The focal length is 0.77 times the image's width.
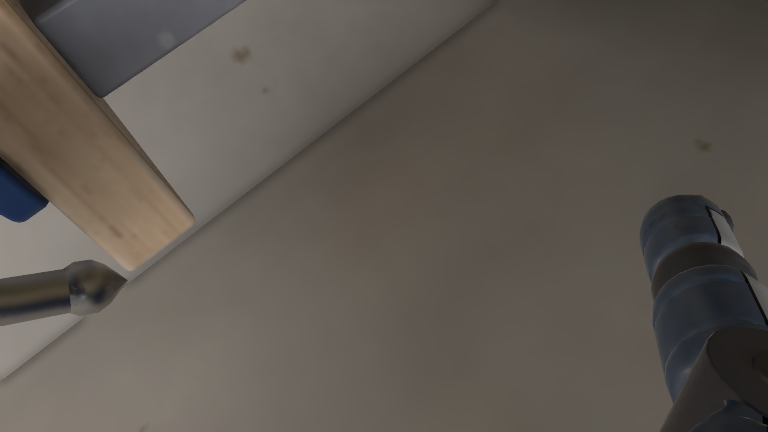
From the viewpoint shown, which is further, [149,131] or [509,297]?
[149,131]

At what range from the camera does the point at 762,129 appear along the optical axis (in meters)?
0.75

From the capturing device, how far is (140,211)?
0.828ft

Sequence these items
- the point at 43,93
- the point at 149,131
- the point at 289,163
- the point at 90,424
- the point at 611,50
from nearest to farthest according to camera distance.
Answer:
the point at 43,93 < the point at 90,424 < the point at 149,131 < the point at 611,50 < the point at 289,163

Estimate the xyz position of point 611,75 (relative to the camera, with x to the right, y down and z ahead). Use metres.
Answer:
(0.348, -0.215, 0.911)

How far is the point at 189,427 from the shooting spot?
75.3cm

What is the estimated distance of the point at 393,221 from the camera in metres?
0.87

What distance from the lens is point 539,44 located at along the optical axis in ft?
3.35

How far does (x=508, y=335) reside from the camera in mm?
687

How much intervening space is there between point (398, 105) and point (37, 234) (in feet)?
1.96

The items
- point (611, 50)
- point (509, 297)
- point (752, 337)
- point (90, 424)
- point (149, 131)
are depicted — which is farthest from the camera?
point (611, 50)

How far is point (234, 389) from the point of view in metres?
0.77

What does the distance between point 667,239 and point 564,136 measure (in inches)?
30.69

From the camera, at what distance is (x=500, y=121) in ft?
3.04

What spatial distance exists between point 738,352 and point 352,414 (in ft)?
2.12

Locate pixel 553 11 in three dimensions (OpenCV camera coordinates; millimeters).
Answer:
(305, -368, 1070)

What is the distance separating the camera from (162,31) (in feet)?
0.92

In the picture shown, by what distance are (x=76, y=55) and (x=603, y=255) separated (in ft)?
2.01

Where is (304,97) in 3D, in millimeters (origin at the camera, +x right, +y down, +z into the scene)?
(-134, -200, 1005)

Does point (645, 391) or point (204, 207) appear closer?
point (645, 391)

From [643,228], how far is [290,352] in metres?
0.69

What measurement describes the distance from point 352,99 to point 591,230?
505 mm

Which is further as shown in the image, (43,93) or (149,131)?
(149,131)
